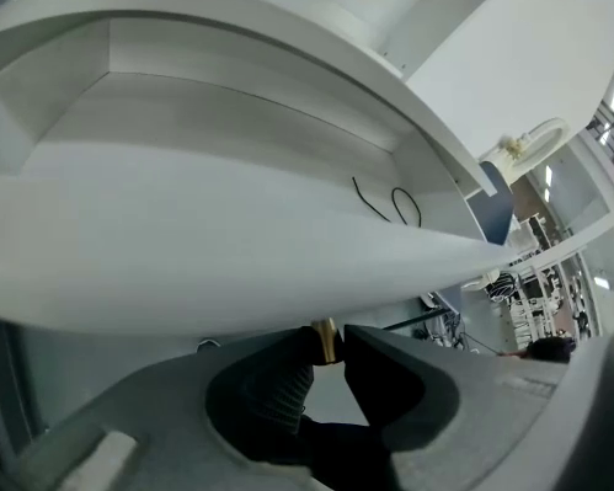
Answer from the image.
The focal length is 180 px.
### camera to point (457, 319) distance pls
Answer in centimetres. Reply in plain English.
Looking through the camera, point (457, 319) is about 113.1 centimetres away.

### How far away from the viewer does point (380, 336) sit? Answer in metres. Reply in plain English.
Along the camera's viewing axis, point (380, 336) is 0.079 metres out.

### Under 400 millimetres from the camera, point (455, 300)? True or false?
false

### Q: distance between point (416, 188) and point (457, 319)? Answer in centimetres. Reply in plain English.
The segment joining point (416, 188) and point (457, 319) has a length of 147.7 centimetres.

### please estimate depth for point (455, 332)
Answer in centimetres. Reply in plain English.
The estimated depth of point (455, 332) from the camera is 106.3 centimetres.

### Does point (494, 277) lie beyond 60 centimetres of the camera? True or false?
true

